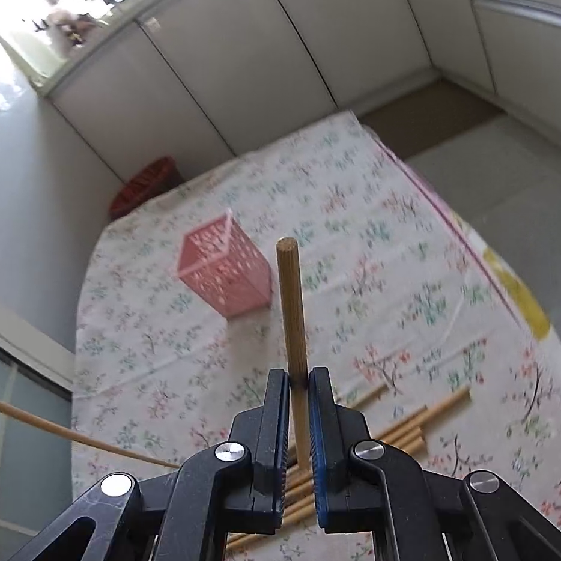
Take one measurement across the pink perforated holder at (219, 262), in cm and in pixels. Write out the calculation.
True size ~ 12.3 cm
Opposite edges: (194, 229), (251, 309)
Size in the image = sqrt((251 - 194)**2 + (309 - 229)**2) = 98 px
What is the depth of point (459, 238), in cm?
36.6
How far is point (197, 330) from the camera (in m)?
0.485
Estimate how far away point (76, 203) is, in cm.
91.8
